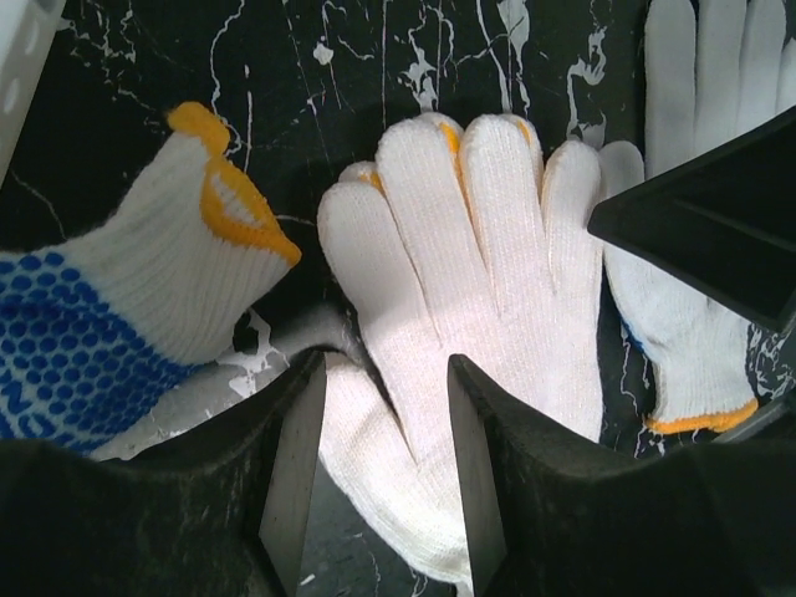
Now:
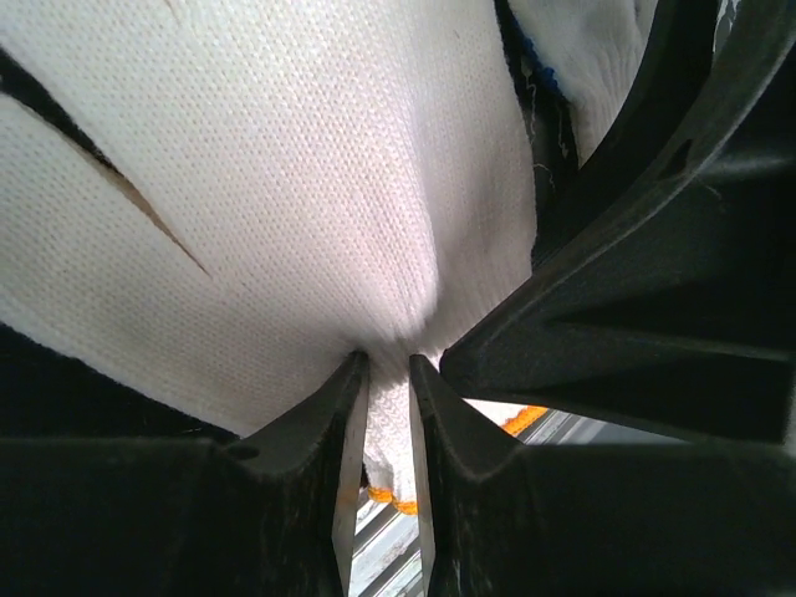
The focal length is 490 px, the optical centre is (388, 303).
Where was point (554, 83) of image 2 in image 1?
[641, 349]
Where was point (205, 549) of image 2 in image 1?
on the gripper
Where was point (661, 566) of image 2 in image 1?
on the gripper
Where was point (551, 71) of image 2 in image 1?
[640, 342]
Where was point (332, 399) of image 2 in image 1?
on the gripper
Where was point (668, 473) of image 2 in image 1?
on the gripper
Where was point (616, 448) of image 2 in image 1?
on the gripper
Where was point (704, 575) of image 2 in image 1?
on the gripper
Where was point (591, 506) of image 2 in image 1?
on the gripper
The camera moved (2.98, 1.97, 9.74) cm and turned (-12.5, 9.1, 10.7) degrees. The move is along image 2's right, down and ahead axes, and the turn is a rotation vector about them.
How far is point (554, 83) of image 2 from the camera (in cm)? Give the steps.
Match in image 1: (641, 349)
Lens distortion: small
Corrected for the turn = (641, 349) rotated by (12.5, -9.1, -10.7) degrees = (546, 204)
Shift in y = 204 − 83 = 121 px
Pixels from centre = 204 − 303 = -99 px
Depth = (focal length × move down − pixels from centre × move ahead) / shift = (490 × 1.97 − (-99) × 9.74) / 121 = (965.3 − (-964.26)) / 121 = 1929.56 / 121 = 15.9 cm
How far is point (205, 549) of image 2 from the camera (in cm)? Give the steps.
Match in image 1: it moves with the camera, so can't triangulate
Depth by eye ≈ 3.5 cm
